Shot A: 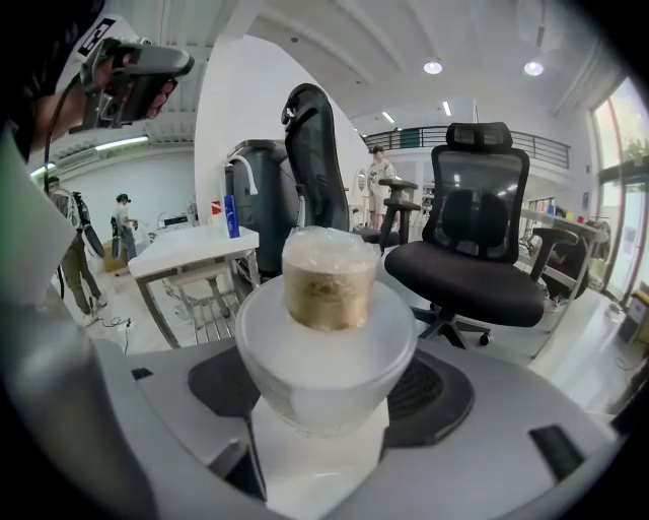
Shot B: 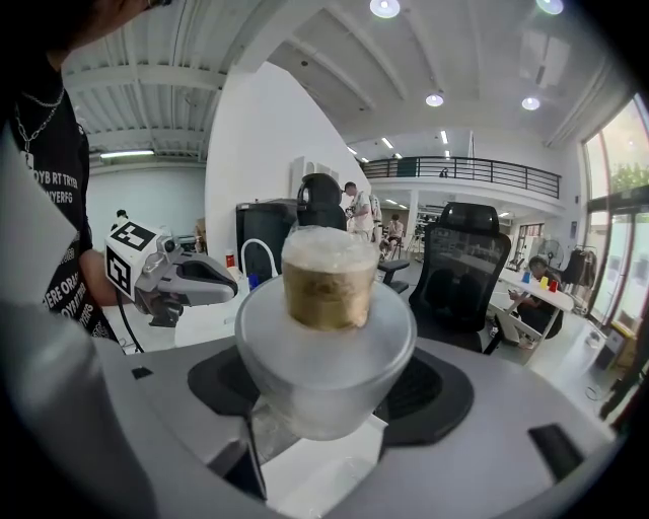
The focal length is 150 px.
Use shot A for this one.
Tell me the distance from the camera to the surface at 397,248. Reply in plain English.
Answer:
The camera is 524 mm from the surface at 397,248.
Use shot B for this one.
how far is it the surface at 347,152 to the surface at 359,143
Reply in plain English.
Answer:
Roughly 3809 mm in a straight line.
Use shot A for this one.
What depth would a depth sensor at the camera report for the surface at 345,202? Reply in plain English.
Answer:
Around 616 mm.
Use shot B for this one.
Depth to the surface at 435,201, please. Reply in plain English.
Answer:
Around 5199 mm.
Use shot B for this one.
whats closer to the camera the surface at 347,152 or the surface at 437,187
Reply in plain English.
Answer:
The surface at 347,152 is nearer the lens.
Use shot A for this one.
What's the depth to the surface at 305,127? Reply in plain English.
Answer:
Looks like 525 mm.
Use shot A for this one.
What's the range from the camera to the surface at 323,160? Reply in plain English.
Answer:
Somewhere near 547 mm.
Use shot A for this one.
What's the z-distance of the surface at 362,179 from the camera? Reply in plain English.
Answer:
Maybe 3472 mm.
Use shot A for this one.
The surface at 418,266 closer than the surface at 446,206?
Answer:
Yep.
